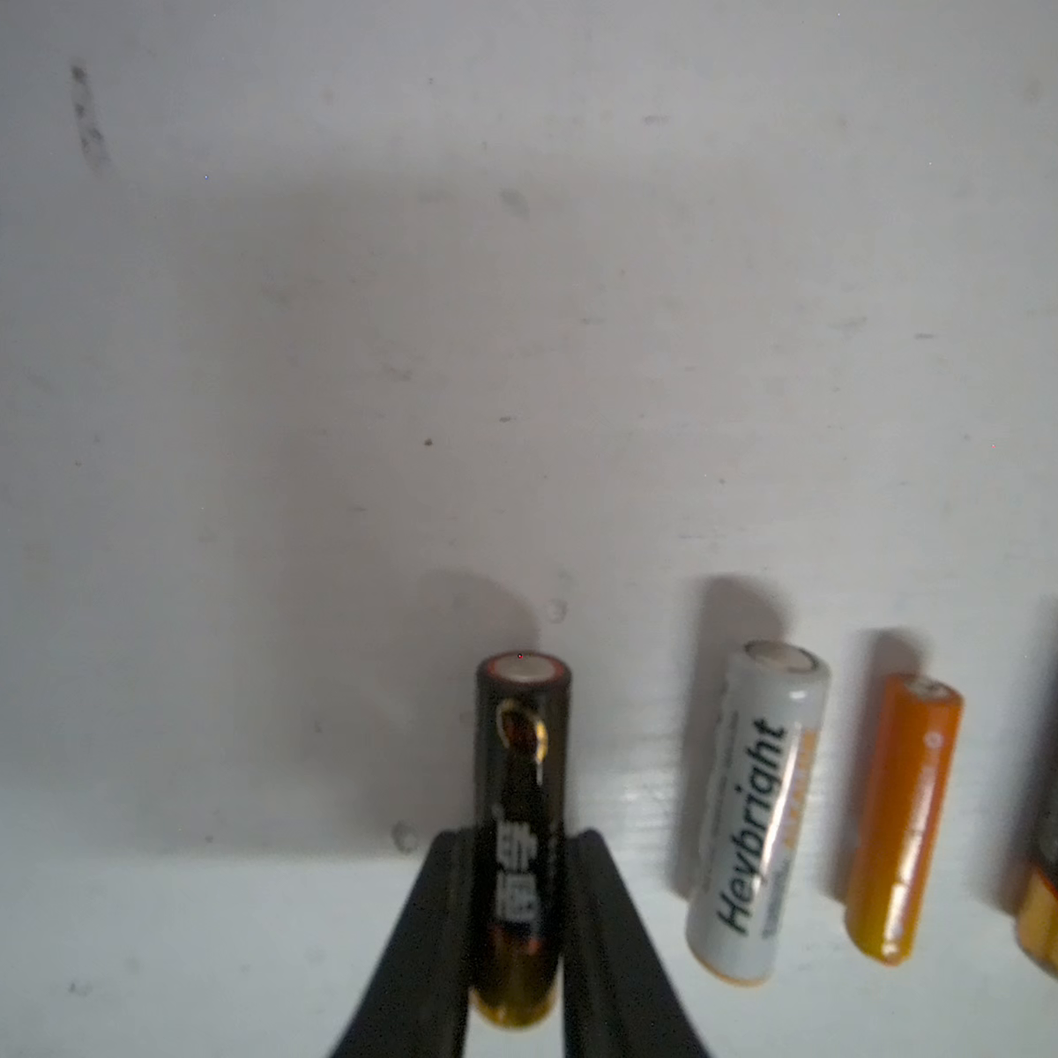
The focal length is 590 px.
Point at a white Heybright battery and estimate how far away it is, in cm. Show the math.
Location: (755, 815)
Opposite edges: (727, 979), (783, 643)
Apparent size = sqrt((783 - 727)^2 + (979 - 643)^2) = 341 px
Physical size: about 5.0 cm
Distance = focal length * physical size / apparent size = 590 * 5.0 / 341 = 8.7 cm
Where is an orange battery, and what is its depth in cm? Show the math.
Location: (902, 815)
Opposite edges: (871, 957), (927, 678)
Apparent size = sqrt((927 - 871)^2 + (957 - 678)^2) = 285 px
Physical size: about 4.5 cm
Distance = focal length * physical size / apparent size = 590 * 4.5 / 285 = 9.3 cm
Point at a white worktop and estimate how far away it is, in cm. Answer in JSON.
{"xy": [50, 458], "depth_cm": 8.7}
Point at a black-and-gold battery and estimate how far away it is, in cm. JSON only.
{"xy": [520, 733], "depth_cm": 8.1}
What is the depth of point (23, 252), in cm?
8.2
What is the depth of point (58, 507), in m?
0.089
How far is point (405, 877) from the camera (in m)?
0.102
